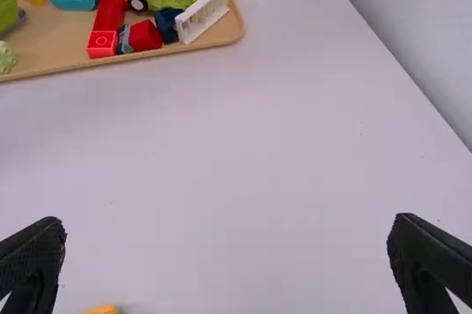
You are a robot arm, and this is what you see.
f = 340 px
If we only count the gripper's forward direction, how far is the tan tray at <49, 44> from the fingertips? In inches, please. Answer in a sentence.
The approach depth from the fingertips to the tan tray at <49, 44> is about 14.5 inches.

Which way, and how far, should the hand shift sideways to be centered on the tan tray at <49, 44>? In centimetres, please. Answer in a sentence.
For the fingers to line up with the tan tray at <49, 44>, the hand should shift 23.7 centimetres to the left.

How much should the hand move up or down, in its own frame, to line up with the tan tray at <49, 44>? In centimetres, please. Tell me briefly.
Go 4.4 centimetres down.

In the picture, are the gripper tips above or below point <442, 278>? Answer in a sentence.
In the picture, the gripper tips are above point <442, 278>.

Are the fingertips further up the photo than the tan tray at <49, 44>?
No.

